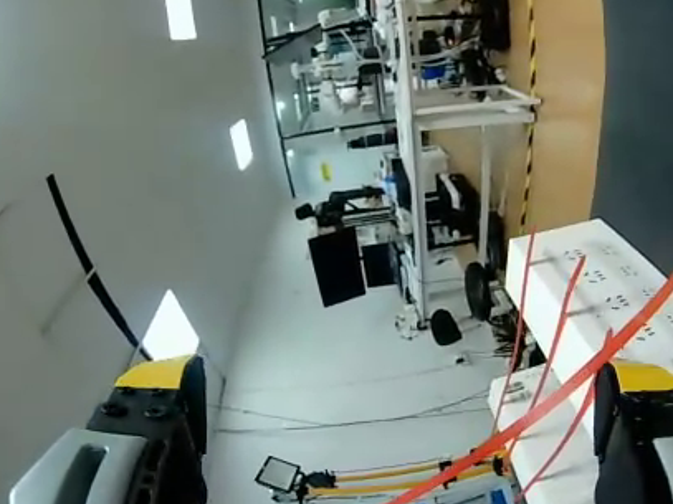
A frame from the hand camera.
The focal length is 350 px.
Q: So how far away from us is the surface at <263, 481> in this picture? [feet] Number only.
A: 5.1
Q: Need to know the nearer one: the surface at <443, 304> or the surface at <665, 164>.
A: surface at <665, 164>
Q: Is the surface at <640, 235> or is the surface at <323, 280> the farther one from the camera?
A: surface at <323, 280>
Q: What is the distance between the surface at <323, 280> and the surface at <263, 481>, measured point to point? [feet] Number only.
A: 4.9
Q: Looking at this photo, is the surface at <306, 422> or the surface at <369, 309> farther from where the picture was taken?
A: surface at <369, 309>
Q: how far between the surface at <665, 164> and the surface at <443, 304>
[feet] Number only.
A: 10.9
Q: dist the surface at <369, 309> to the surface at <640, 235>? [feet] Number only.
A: 11.4
